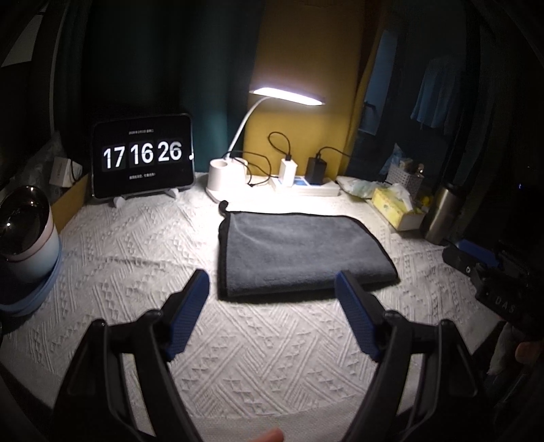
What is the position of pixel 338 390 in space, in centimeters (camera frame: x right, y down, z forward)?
(7.6, 19.1, 16.3)

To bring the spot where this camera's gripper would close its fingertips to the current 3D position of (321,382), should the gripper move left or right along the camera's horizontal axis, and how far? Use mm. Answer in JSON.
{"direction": "right", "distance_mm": 57}

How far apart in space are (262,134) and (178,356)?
0.497 meters

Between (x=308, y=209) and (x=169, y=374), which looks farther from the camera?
(x=308, y=209)

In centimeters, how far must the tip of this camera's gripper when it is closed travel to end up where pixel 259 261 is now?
17.7

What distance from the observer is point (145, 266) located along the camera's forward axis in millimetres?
263

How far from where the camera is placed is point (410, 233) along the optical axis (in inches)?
17.92

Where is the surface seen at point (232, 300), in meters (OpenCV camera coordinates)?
(-0.049, 0.107, 0.254)

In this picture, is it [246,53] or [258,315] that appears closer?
[258,315]

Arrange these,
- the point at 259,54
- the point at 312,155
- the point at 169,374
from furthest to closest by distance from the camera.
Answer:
the point at 312,155
the point at 259,54
the point at 169,374

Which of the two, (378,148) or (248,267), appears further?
(378,148)

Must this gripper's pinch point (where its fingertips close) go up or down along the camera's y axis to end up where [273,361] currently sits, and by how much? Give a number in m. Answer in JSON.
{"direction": "down", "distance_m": 0.124}

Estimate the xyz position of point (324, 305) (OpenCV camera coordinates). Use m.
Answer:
(0.076, 0.121, 0.267)

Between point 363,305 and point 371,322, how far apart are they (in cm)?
1.1

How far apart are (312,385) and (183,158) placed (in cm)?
48.8

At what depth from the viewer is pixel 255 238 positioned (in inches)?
13.76

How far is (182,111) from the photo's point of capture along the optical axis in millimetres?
424

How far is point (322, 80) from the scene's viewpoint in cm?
40.2

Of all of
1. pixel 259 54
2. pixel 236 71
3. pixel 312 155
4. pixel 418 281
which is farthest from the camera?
pixel 312 155

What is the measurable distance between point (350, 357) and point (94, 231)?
0.461m

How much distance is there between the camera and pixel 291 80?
16.06 inches

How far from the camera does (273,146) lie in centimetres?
52.4

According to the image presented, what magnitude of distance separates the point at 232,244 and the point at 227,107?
341mm

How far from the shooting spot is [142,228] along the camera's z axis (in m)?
0.327

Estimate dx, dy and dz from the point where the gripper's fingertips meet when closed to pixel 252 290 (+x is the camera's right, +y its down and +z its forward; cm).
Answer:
(-2.3, 5.8, 12.7)

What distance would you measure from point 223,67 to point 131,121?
24.7 cm

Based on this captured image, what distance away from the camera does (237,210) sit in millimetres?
429
